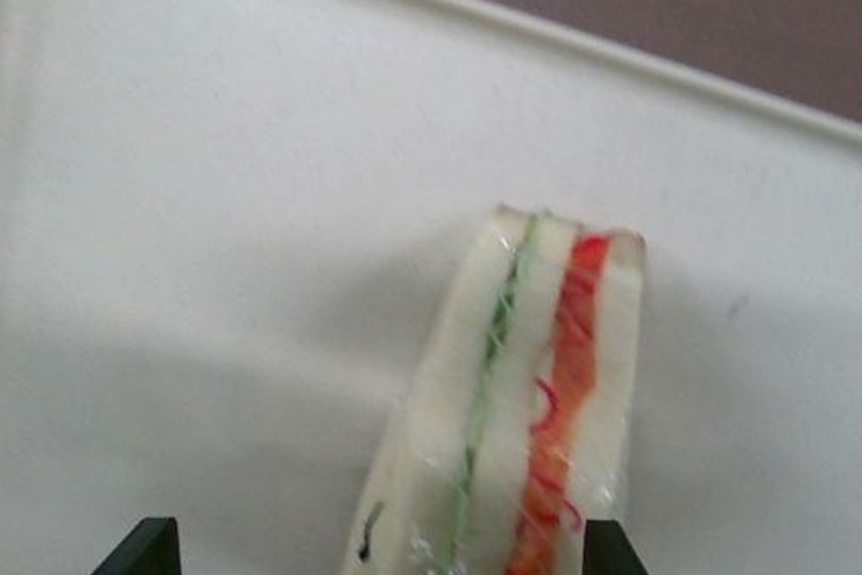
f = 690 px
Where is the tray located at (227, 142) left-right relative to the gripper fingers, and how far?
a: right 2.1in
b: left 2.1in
b: left 2.1in
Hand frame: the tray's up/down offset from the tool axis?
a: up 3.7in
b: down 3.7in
a: up 3.7in
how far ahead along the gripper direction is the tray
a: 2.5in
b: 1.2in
a: 2.5in
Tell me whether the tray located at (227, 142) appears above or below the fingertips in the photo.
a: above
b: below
a: above
